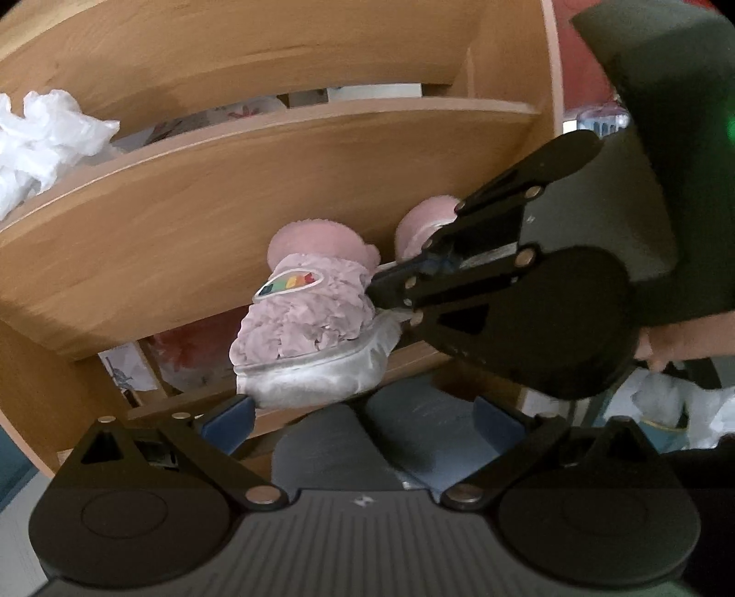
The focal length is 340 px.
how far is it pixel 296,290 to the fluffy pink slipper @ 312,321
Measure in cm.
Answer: about 2.2 centimetres
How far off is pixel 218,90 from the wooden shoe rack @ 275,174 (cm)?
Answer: about 9.4 centimetres
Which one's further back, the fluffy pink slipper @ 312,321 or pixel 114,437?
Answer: the fluffy pink slipper @ 312,321
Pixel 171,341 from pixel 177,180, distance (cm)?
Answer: about 31.6 centimetres
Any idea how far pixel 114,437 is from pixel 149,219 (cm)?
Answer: about 12.7 centimetres
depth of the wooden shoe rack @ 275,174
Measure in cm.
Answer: about 16.8 centimetres
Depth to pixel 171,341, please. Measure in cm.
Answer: about 38.9 centimetres
